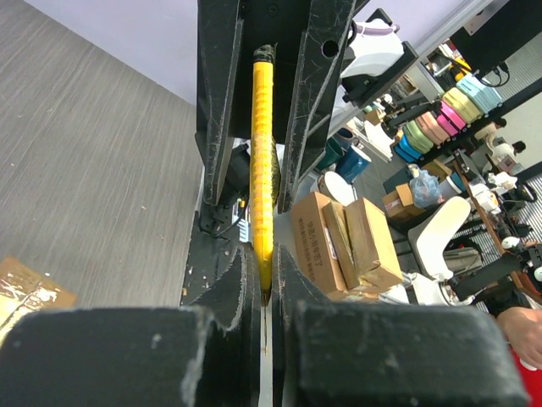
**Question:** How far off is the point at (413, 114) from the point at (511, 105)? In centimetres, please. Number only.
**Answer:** 389.3

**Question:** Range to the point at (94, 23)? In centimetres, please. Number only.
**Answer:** 70.5

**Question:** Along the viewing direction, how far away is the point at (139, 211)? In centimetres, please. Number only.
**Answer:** 57.0

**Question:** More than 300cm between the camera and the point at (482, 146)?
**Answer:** yes

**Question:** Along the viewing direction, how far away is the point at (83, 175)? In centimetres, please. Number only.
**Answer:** 53.6

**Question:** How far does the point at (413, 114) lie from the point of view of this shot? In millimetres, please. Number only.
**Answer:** 1481

